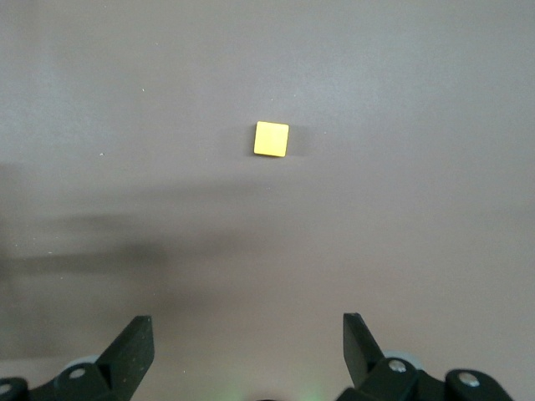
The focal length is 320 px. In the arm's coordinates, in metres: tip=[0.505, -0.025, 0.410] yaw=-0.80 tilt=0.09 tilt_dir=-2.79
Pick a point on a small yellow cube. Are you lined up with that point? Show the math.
Small yellow cube: at (272, 134)
Where the gripper would land: (269, 189)
Error right in the image ~ 0.006 m
Error up in the image ~ 0.097 m
Image right, in the arm's axes = (cos(yaw), sin(yaw)) = (cos(-0.80), sin(-0.80)) = (0.697, -0.717)
Image up, in the arm's axes = (-sin(yaw), cos(yaw)) = (0.717, 0.697)
Move = error right * image right + error up * image up = 0.006 * (0.697, -0.717) + 0.097 * (0.717, 0.697) = (0.074, 0.063) m
Target = tip + move = (0.505, -0.025) + (0.074, 0.063) = (0.579, 0.038) m
Length of the move = sqrt(0.074**2 + 0.063**2) = 0.097 m
Lined up (within 0.02 m)? 0.097 >= 0.02, so no
